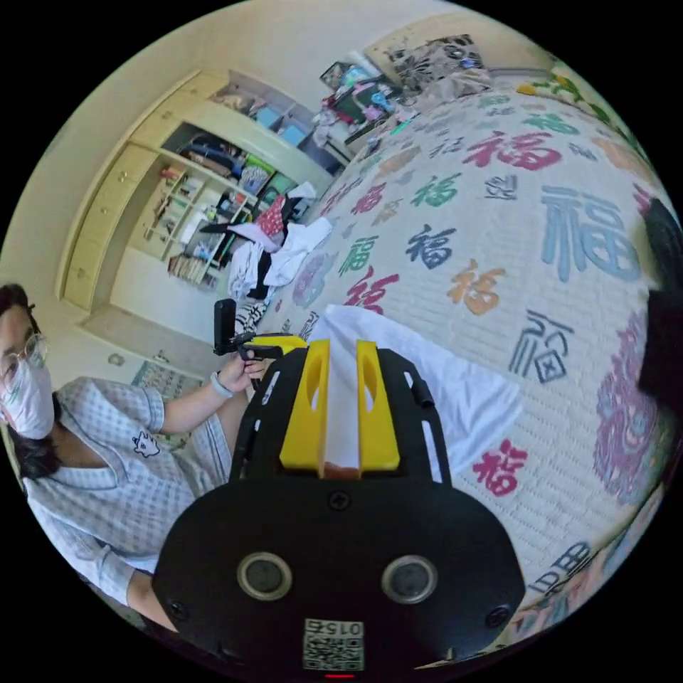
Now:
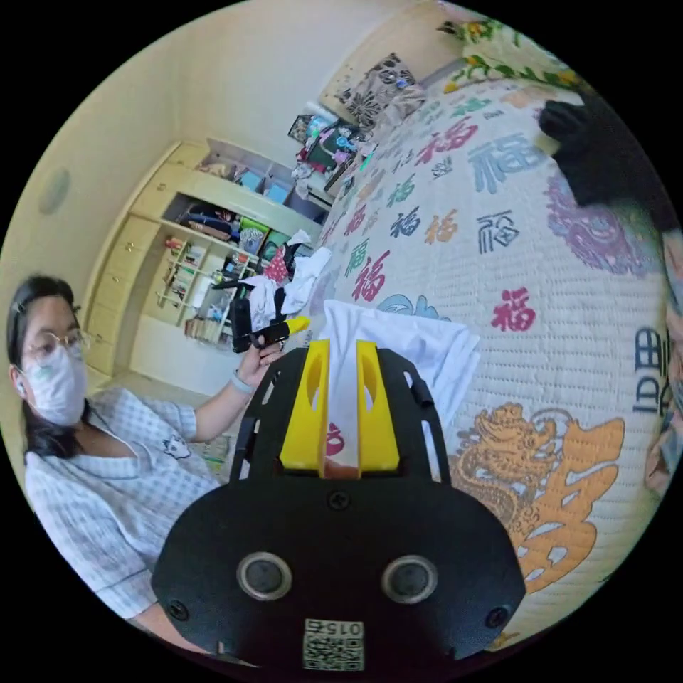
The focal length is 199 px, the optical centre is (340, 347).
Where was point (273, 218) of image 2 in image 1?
[282, 160]
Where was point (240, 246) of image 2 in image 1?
[239, 184]
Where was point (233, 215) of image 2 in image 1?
[238, 150]
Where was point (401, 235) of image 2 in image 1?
[420, 261]
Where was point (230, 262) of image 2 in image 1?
[227, 199]
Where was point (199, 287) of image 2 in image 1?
[190, 222]
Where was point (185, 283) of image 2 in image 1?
[175, 217]
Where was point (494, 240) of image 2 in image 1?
[534, 363]
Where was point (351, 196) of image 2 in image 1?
[372, 163]
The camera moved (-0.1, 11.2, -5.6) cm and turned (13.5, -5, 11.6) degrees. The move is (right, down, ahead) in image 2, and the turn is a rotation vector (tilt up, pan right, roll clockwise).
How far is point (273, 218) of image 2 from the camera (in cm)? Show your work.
In image 1: (282, 160)
Lens distortion: too large to triangulate
Estimated depth ≈ 183.6 cm
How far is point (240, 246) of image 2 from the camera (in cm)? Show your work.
In image 1: (239, 184)
Lens distortion: too large to triangulate
Estimated depth ≈ 179.9 cm
